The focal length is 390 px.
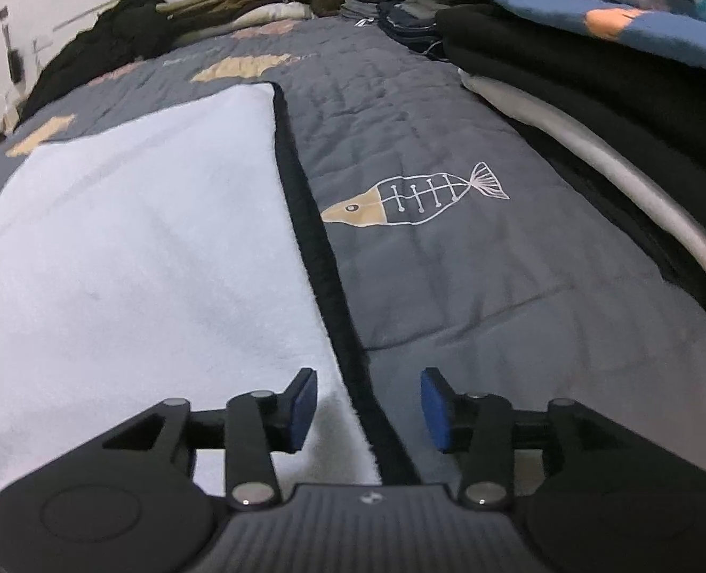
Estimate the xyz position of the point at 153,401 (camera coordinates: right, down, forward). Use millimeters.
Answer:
(-99, 57, 173)

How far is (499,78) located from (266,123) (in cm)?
23.7

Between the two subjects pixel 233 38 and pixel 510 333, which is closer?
pixel 510 333

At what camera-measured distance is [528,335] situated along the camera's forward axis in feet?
0.60

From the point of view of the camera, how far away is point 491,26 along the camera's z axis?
0.30m

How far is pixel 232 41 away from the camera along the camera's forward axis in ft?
3.21

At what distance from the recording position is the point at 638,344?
0.17 m

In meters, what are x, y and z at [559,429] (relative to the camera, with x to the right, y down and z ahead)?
(0.047, 0.033, 0.078)

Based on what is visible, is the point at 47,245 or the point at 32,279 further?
the point at 47,245

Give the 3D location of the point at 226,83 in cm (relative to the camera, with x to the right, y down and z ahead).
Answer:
(-23.3, -36.5, 62.4)

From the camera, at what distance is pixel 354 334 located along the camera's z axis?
0.20 m

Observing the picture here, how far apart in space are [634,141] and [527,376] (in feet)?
0.58

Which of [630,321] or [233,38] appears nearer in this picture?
[630,321]

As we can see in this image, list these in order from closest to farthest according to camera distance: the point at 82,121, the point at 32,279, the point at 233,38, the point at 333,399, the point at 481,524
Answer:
the point at 481,524
the point at 333,399
the point at 32,279
the point at 82,121
the point at 233,38

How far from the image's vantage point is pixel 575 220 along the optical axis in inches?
9.57

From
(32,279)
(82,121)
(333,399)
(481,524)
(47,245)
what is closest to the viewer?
(481,524)

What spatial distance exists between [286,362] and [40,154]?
0.60 metres

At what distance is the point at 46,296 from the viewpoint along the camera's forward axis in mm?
231

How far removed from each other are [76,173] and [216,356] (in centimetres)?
37.1

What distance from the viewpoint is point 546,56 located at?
24.7 cm

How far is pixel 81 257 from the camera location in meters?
0.26

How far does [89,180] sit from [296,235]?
0.978ft

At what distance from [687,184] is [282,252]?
25.4 cm
